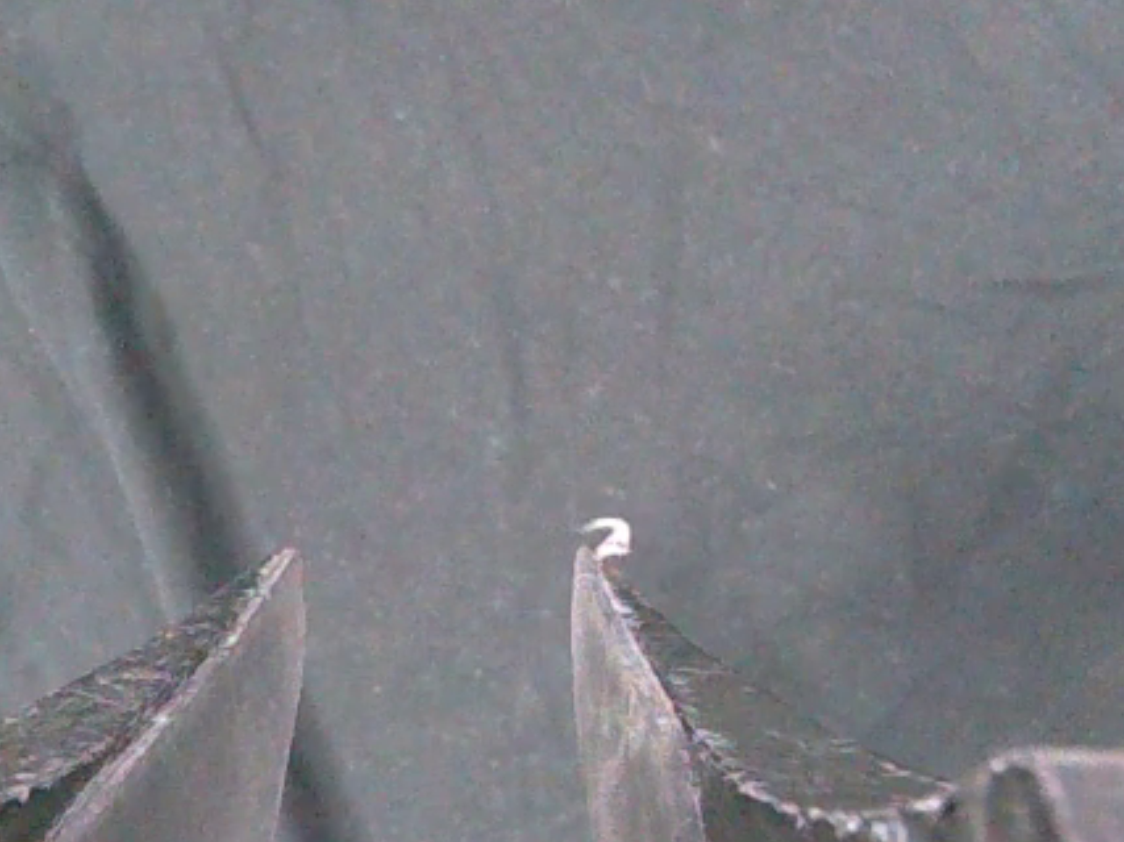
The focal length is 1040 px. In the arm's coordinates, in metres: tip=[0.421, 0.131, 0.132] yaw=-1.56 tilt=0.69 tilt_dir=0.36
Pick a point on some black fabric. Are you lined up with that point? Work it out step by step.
Black fabric: at (125, 206)
Where the gripper would land, going straight down: (586, 417)
Offset right in the image ≈ -0.127 m
Offset up in the image ≈ 0.052 m
Image right, in the arm's axes = (cos(yaw), sin(yaw)) = (cos(-1.56), sin(-1.56)) = (0.011, -1.000)
Image up, in the arm's axes = (-sin(yaw), cos(yaw)) = (1.000, 0.011)
Move = offset right × image right + offset up × image up = -0.127 × (0.011, -1.000) + 0.052 × (1.000, 0.011) = (0.051, 0.128) m
Goal = tip + move = (0.421, 0.131) + (0.051, 0.128) = (0.472, 0.259) m
Length of the move = √(0.051² + 0.128²) = 0.138 m
Lined up (within 0.02 m)? 0.138 ≥ 0.02, so no
